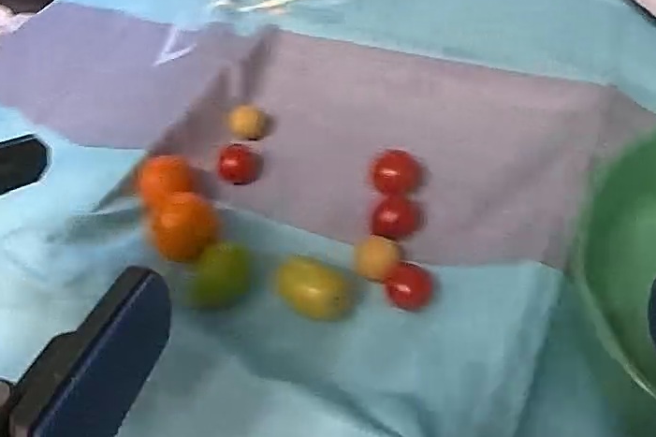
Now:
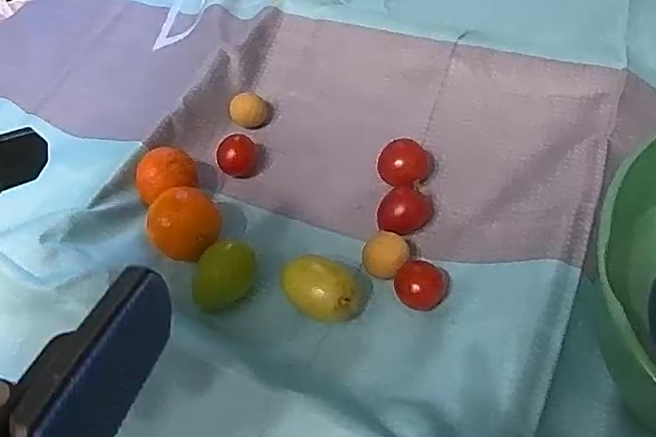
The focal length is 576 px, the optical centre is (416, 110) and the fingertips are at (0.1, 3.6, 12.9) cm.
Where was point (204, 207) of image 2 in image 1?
[204, 211]
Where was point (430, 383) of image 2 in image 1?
[417, 377]
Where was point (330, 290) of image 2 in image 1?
[323, 290]
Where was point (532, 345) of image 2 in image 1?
[515, 343]
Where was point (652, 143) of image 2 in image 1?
[633, 154]
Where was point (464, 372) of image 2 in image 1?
[449, 368]
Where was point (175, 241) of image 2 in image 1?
[176, 243]
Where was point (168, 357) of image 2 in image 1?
[168, 355]
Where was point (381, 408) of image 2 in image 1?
[369, 400]
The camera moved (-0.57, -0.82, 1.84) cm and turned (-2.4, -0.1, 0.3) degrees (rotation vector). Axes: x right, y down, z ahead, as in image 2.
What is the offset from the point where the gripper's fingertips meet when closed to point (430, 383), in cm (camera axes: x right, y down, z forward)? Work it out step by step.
Same point in image 1: (417, 377)
Lens distortion: noticeable, but triangulation still works here
Corrected for the turn = (417, 377) rotated by (2.4, 0.1, -0.3) degrees = (419, 348)
Disparity in y = 348 - 383 = -35 px
Pixels from centre = 348 - 110 = 238 px
Depth = (focal length · move down - pixels from centre · move ahead) / disparity = (576 · (-0.82) - 238 · 1.84) / (-35) = (-472.32 - 437.92) / (-35) = -910.24 / (-35) = 26.0 cm
Right of the camera ≈ 0.7 cm
Down from the camera ≈ 13.4 cm
From the fingertips = (right, down, depth) - fingertips = (0.7, 13.4, 26.0) - (0.1, 3.6, 12.9) = (0.6, 9.8, 13.1) cm
Between the fingers? no
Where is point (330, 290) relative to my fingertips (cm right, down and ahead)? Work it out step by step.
Same point in image 1: (323, 290)
Lens distortion: small
Corrected for the turn = (323, 290) rotated by (2.4, 0.1, -0.3) degrees = (326, 264)
Disparity in y = 264 - 290 = -26 px
Pixels from centre = 264 - 110 = 154 px
Depth = (focal length · move down - pixels from centre · move ahead) / disparity = (576 · (-0.82) - 154 · 1.84) / (-26) = (-472.32 - 283.36) / (-26) = -755.68 / (-26) = 29.1 cm
Right of the camera ≈ -4.5 cm
Down from the camera ≈ 9.5 cm
From the fingertips = (right, down, depth) - fingertips = (-4.5, 9.5, 29.1) - (0.1, 3.6, 12.9) = (-4.6, 5.9, 16.2) cm
Between the fingers? no
